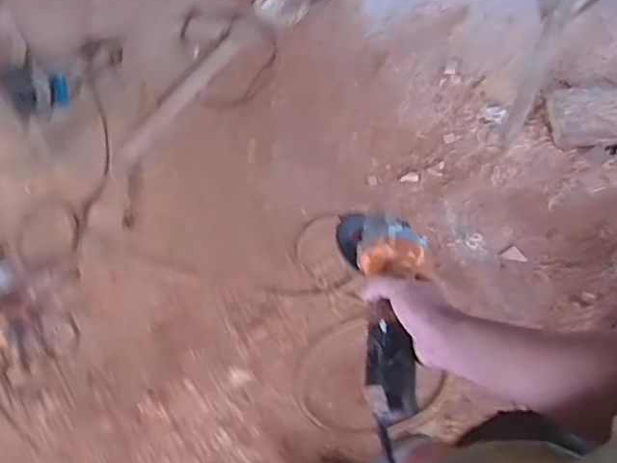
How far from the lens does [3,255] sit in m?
1.659

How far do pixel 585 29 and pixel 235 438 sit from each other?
1.616 m

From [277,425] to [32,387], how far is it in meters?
0.665

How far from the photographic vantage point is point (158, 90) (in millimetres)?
1929

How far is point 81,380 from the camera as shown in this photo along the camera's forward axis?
151.5 centimetres

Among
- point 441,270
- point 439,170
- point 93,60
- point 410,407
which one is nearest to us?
point 410,407

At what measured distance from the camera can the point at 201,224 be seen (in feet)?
5.544

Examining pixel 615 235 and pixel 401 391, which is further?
pixel 615 235

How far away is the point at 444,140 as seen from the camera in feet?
5.755

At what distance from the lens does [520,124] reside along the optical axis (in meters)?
1.710

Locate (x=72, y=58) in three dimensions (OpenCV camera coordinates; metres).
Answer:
(-0.794, -0.582, 1.934)

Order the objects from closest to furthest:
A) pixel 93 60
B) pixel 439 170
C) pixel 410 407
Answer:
1. pixel 410 407
2. pixel 439 170
3. pixel 93 60

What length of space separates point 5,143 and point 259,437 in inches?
45.90

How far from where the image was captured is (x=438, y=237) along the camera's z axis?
63.81 inches

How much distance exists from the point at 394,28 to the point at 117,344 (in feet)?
4.467

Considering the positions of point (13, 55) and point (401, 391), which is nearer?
point (401, 391)

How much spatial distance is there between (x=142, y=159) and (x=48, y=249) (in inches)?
15.22

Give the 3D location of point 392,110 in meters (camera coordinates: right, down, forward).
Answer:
(0.261, -0.375, 1.788)

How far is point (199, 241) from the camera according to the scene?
1.667 m

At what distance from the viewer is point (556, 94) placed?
1751 millimetres

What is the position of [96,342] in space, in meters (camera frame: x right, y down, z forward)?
(-0.578, 0.304, 1.558)

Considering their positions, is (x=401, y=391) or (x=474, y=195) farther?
(x=474, y=195)

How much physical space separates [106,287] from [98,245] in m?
0.135
